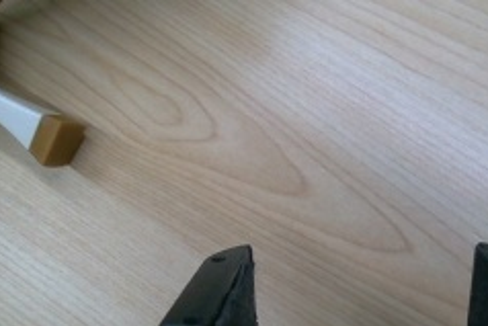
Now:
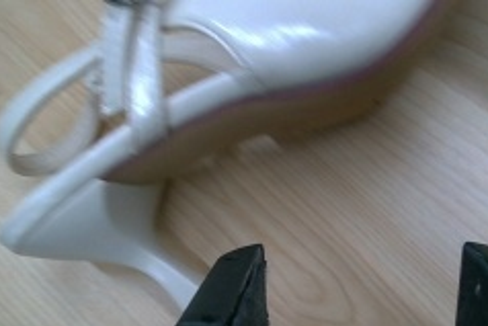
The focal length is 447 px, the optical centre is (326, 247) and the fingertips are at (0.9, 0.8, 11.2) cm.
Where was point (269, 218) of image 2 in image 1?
[117, 49]
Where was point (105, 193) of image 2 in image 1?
out of view
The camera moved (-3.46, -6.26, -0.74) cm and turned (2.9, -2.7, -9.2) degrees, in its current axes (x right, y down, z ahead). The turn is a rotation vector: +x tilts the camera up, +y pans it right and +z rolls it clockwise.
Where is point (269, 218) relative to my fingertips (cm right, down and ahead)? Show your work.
Same point in image 1: (117, 49)
Lens distortion: small
With the camera's turn undone = (117, 49) rotated by (-2.9, 2.7, 9.2) degrees = (177, 51)
Parallax in y = 51 − 218 = -167 px
Pixels from centre = 51 − 247 = -196 px
Depth = (focal length × move down − pixels from centre × move ahead) / parallax = (447 × (-6.26) − (-196) × (-0.74)) / (-167) = (-2798.22 − 145.04) / (-167) = -2943.26 / (-167) = 17.6 cm
Right of the camera = (x − centre x) × depth / focal length = (269 − 326) × 17.6 / 447 = -2.2 cm
Down from the camera = (y − centre y) × depth / focal length = (218 − 247) × 17.6 / 447 = -1.1 cm
From the fingertips = (right, down, depth) − fingertips = (-2.2, -1.1, 17.6) − (0.9, 0.8, 11.2) = (-3.1, -1.9, 6.4) cm
Between the fingers? no
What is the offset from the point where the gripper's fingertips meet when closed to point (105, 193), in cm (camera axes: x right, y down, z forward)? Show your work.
Same point in image 1: out of view, so can't triangulate
Estimated depth ≈ 13.2 cm
Right of the camera = (x − centre x) × depth / focal length = (105 − 326) × 13.2 / 447 = -6.5 cm
Down from the camera = (y − centre y) × depth / focal length = (193 − 247) × 13.2 / 447 = -1.6 cm
From the fingertips = (right, down, depth) − fingertips = (-6.5, -1.6, 13.2) − (0.9, 0.8, 11.2) = (-7.4, -2.4, 2.0) cm
Between the fingers? no
